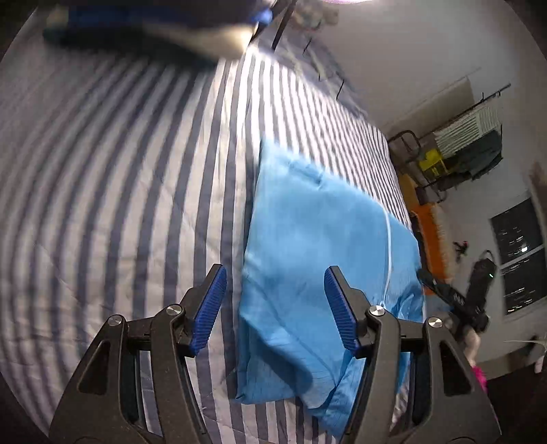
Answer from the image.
I need to know which is nearer the camera, the spot at pixel column 338, row 131 or the spot at pixel column 122, row 173.
Answer: The spot at pixel column 122, row 173 is nearer.
Of the spot at pixel column 297, row 55 and the striped bed at column 102, row 204, which lies nearer to the camera?
Answer: The striped bed at column 102, row 204, by the look of it.
Given the spot at pixel column 412, row 77 and the spot at pixel column 198, row 45, return the one farther from the camera.
Answer: The spot at pixel column 412, row 77, it's more distant.
If I drew a straight line from the spot at pixel column 122, row 173 to the striped bed at column 102, row 204, how long would it be in cm?
Answer: roughly 3.0cm
What's the depth to the spot at pixel column 195, row 146 in cm?
Answer: 17.8cm, roughly.
Range to the spot at pixel column 202, row 228 in cm?
Answer: Roughly 15.6cm.
Straight-line distance, the spot at pixel column 195, row 146 to the spot at pixel column 338, row 131 in cm?
Answer: It's about 34.2cm.
